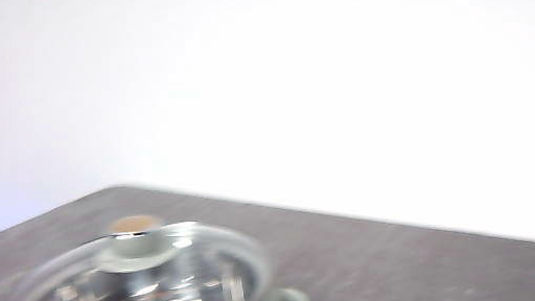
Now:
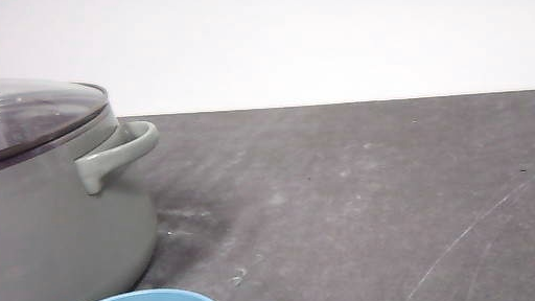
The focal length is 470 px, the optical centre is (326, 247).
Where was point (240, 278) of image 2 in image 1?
out of view
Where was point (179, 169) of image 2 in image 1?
[301, 281]
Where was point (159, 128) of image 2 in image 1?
[286, 225]
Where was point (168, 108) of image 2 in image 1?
[296, 204]
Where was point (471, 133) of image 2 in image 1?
out of view
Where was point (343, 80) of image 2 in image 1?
[455, 211]
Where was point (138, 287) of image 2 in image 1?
out of view
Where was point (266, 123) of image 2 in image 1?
[379, 241]
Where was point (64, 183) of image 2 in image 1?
out of view
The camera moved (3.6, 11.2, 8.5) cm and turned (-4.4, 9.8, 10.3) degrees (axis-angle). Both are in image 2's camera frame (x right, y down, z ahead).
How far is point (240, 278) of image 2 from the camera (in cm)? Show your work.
Same point in image 1: out of view, so can't triangulate
Depth ≈ 38.2 cm
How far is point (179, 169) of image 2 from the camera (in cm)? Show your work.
Same point in image 1: (301, 281)
Lens distortion: small
Corrected for the turn = (301, 281) rotated by (4.4, -9.8, -10.3) degrees = (223, 257)
Disparity in y = 257 - 169 = 88 px
Pixels from centre = 257 - 247 = 10 px
Depth = (focal length * move down - pixels from centre * move ahead) / disparity = (470 * 11.2 - 10 * 8.5) / 88 = (5264 - 85) / 88 = 5179 / 88 = 58.9 cm
